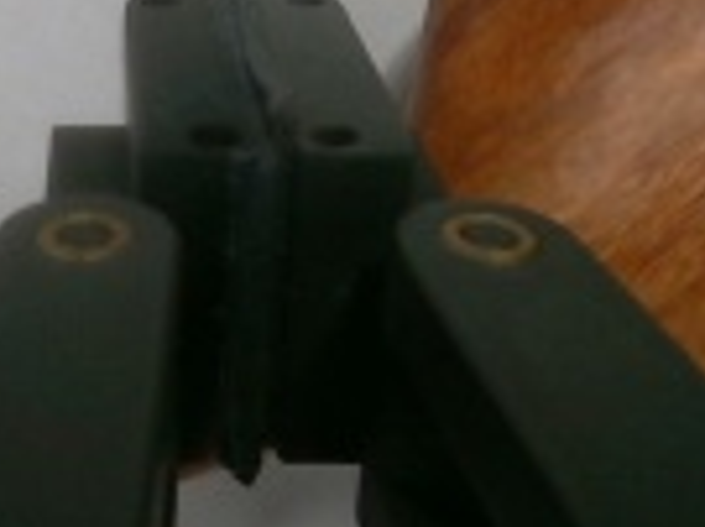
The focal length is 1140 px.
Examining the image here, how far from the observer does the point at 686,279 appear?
10.0 centimetres

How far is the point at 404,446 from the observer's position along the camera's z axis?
0.09m

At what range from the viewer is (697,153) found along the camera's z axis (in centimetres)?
10.1

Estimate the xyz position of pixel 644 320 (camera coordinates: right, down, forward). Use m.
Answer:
(0.018, 0.003, 0.075)

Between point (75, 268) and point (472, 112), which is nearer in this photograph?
point (75, 268)

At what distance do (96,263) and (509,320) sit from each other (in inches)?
1.05

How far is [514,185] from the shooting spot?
10.1 centimetres

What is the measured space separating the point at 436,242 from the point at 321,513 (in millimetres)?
57

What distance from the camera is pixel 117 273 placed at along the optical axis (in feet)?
0.24

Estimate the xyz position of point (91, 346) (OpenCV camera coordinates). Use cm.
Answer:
(-1.6, 0.5, 6.7)

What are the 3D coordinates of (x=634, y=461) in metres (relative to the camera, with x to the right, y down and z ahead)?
(0.014, 0.010, 0.063)

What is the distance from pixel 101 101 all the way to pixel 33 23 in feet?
0.04

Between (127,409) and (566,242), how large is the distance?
3.5cm

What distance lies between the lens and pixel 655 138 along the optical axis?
0.331 feet

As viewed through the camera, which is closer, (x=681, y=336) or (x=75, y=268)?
(x=75, y=268)

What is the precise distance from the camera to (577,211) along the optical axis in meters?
0.10

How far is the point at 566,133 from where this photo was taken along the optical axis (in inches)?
3.98

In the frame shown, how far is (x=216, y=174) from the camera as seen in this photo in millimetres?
84

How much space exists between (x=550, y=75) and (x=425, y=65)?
0.01 metres
